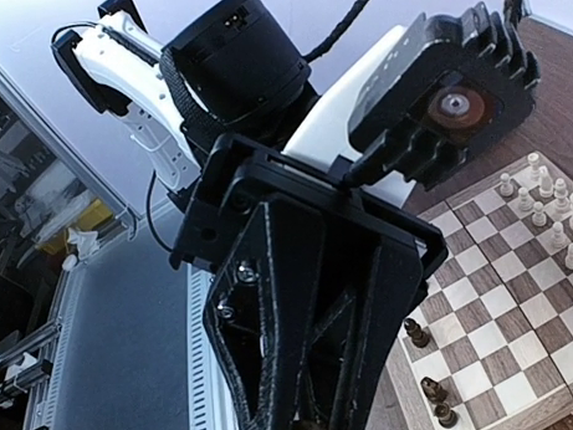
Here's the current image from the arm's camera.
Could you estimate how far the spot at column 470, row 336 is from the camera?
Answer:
14.3 inches.
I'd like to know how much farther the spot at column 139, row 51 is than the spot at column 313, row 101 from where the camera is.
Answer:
3.7 inches.
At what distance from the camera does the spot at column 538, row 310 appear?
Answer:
13.4 inches.
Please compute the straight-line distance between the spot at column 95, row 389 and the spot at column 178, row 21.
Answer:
26.3 inches.
